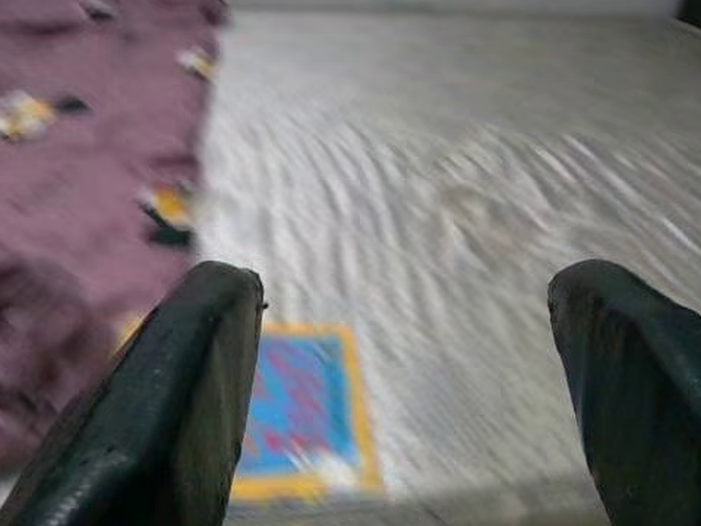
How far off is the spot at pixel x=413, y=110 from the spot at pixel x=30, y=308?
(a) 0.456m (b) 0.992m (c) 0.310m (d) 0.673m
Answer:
d
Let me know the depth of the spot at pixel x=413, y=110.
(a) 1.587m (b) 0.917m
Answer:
b
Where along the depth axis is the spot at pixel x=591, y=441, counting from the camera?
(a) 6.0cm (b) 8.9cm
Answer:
b
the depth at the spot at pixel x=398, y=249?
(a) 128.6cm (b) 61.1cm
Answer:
b
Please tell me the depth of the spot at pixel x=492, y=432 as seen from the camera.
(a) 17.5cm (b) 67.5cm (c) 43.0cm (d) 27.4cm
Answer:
c
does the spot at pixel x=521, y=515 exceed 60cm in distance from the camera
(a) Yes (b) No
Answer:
b
